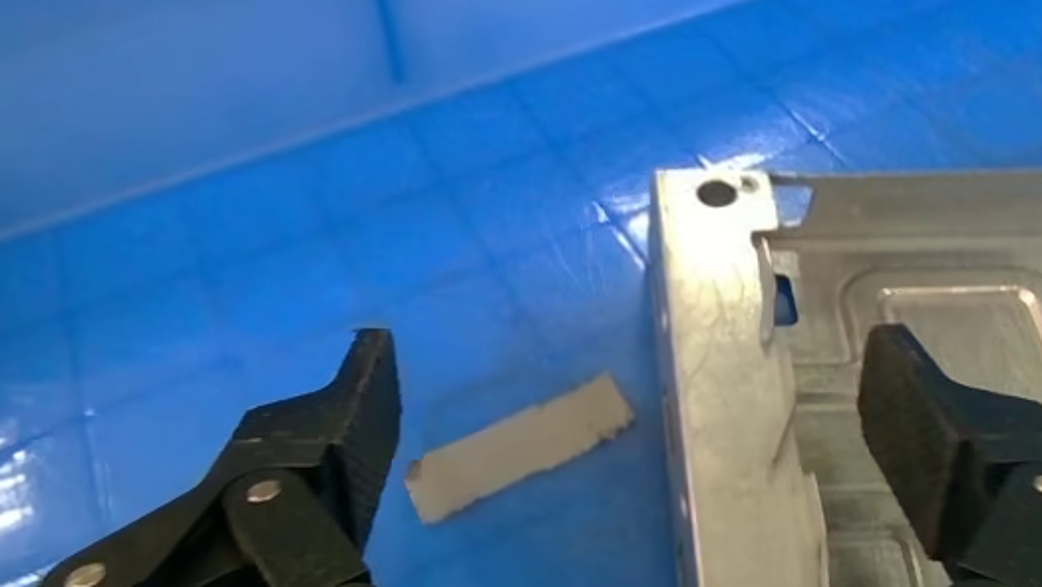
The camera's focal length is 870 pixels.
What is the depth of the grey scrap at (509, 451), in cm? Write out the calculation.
Actual span ≈ 7.3 cm
Opposite edges: (410, 498), (626, 397)
Span in pixels = √((626 − 410)² + (498 − 397)²) = 238 px
Depth = focal length × actual span / span in pixels = 870 × 7.3 / 238 = 26.7 cm
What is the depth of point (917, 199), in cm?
28.7
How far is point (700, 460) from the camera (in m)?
0.208
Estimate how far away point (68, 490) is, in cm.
26.1
